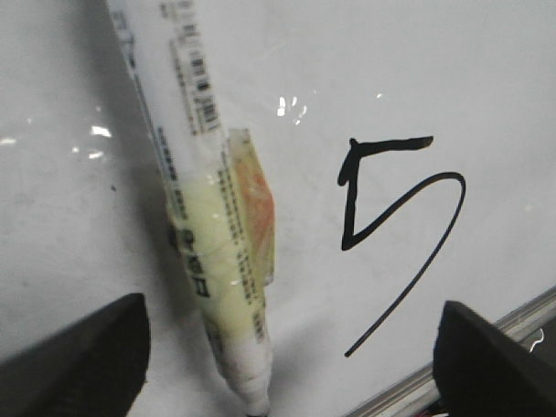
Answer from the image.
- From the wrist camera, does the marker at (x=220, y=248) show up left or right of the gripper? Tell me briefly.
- Relative to the end effector, the marker at (x=220, y=248) falls on the left.
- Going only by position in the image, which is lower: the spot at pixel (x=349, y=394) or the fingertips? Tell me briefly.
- In the image, the spot at pixel (x=349, y=394) appears lower than the fingertips.
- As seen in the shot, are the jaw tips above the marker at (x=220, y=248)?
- No.
